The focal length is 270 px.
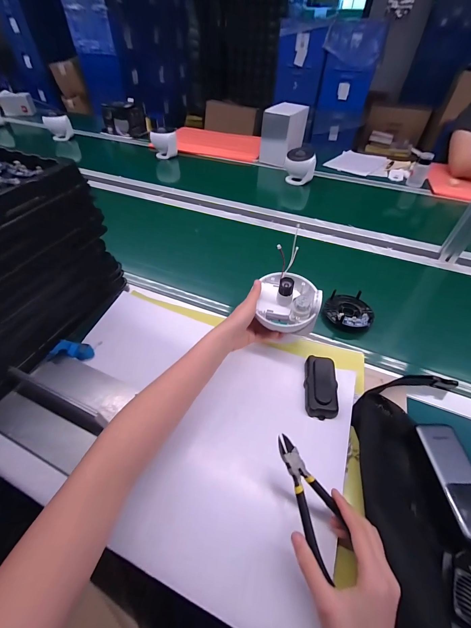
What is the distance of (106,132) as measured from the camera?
1.484 m

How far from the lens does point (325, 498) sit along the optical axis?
1.031 feet

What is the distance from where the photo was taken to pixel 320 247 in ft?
2.928

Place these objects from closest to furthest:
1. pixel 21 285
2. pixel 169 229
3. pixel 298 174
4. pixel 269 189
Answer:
pixel 21 285 → pixel 169 229 → pixel 298 174 → pixel 269 189

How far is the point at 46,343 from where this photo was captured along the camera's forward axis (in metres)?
0.490

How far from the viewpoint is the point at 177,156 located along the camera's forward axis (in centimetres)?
126.6

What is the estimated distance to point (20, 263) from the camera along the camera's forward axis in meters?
0.404

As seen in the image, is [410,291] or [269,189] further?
[269,189]

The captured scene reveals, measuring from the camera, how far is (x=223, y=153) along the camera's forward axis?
1300 mm

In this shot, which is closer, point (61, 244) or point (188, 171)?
point (61, 244)

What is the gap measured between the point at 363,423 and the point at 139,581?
0.466 metres

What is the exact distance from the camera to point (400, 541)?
0.300 metres

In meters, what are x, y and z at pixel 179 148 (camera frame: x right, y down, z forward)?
(-0.261, -0.778, 1.262)

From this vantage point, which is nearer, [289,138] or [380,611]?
[380,611]

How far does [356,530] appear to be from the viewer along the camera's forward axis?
283mm

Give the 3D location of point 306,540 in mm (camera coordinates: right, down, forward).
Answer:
(75, 238, 283)

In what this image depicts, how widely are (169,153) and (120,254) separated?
77.6cm

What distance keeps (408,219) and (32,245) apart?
5.752ft

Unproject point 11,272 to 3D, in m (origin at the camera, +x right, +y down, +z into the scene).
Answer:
(-0.331, -0.062, 0.396)

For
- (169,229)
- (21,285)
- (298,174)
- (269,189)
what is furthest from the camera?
(269,189)

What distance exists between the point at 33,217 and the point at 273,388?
1.530 ft

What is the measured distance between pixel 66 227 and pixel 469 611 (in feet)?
2.290

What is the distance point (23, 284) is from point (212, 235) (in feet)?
1.852
